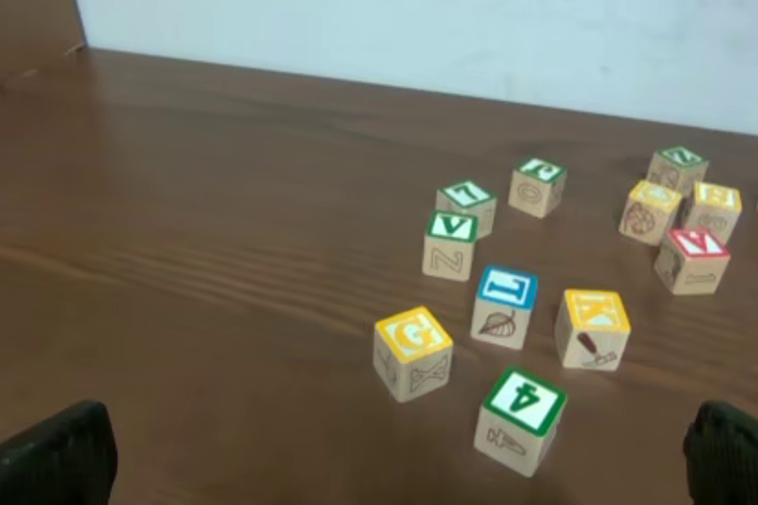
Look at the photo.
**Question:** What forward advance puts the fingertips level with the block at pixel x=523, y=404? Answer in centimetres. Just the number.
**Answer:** 13.1

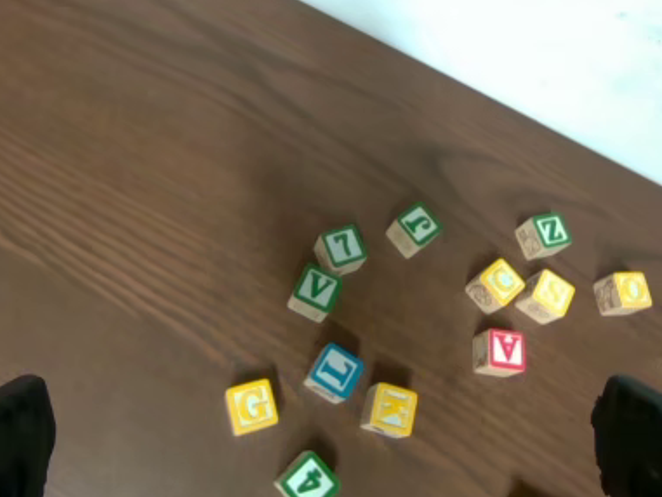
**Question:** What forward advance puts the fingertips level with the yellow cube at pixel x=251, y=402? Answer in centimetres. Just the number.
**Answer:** 21.4

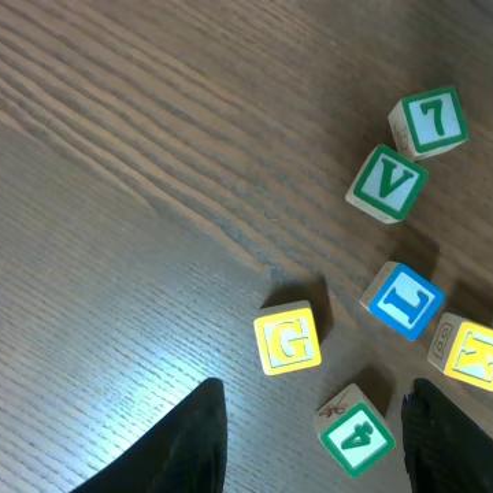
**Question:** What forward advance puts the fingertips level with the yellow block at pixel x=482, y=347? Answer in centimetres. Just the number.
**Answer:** 11.4

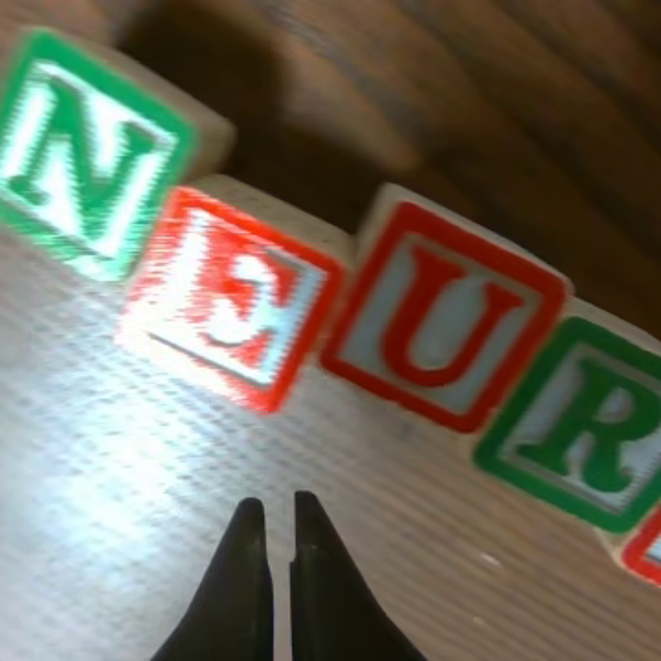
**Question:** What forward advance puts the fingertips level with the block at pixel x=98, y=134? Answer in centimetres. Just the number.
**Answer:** 2.1

